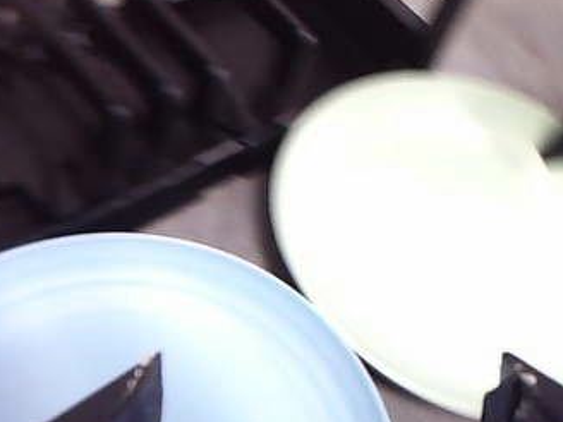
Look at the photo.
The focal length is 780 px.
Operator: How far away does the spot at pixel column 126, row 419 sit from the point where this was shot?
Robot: Approximately 9.8 cm
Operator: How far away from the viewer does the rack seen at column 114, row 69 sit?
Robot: Approximately 32.1 cm
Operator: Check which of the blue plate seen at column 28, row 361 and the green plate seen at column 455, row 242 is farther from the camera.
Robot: The green plate
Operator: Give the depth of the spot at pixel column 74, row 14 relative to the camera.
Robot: Approximately 33.4 cm
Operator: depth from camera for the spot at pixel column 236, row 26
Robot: Approximately 42.1 cm
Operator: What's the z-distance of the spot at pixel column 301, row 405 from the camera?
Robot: Approximately 31.8 cm
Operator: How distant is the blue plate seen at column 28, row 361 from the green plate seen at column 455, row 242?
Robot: Approximately 20.8 cm
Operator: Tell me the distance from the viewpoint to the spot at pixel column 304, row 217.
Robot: Approximately 36.4 cm
